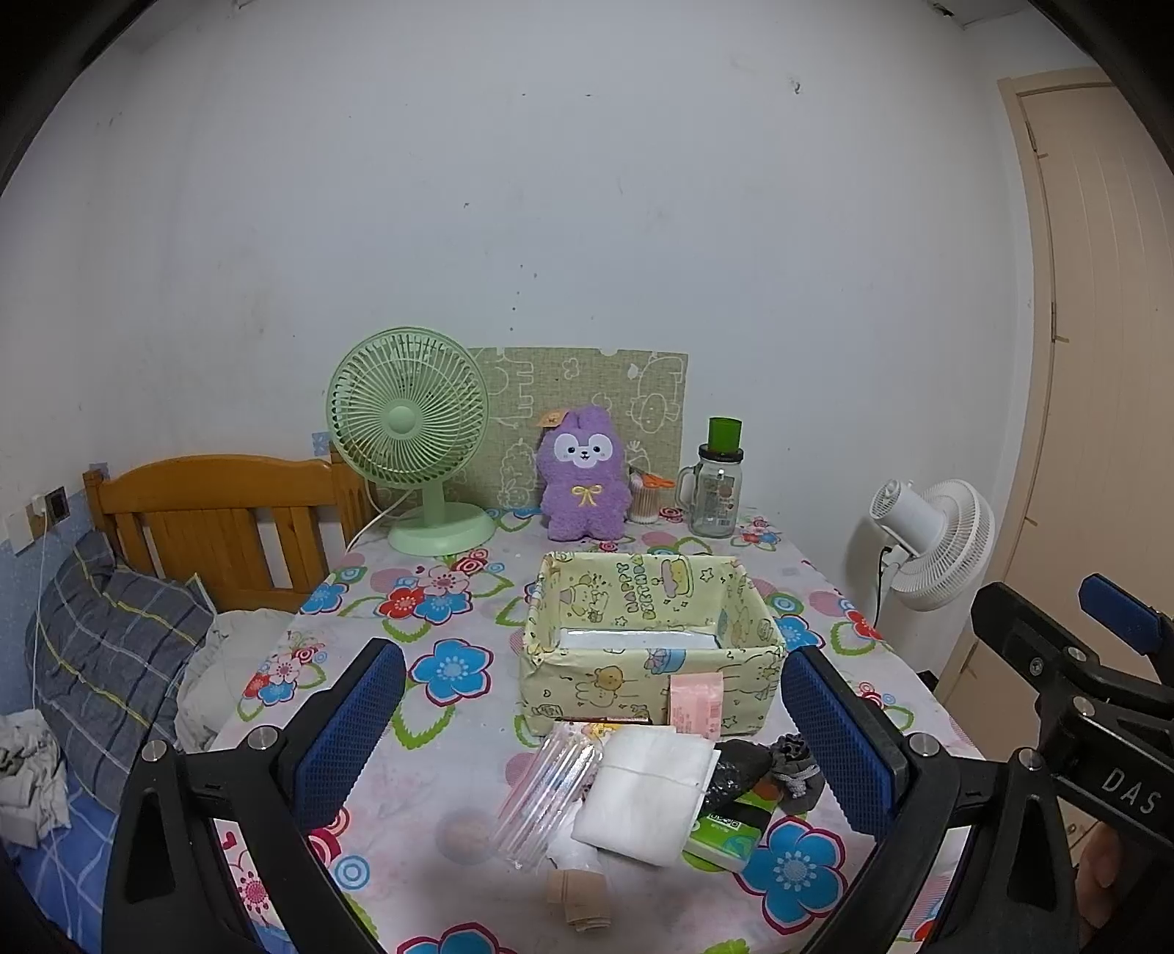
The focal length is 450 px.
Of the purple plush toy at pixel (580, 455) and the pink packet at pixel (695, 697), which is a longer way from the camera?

purple plush toy

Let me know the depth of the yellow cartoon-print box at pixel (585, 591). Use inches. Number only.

17.3

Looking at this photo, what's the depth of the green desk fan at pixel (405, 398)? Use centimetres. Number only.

49.2

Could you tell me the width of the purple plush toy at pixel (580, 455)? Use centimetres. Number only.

12.6

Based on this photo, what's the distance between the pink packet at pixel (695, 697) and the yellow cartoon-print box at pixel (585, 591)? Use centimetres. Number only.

17.4

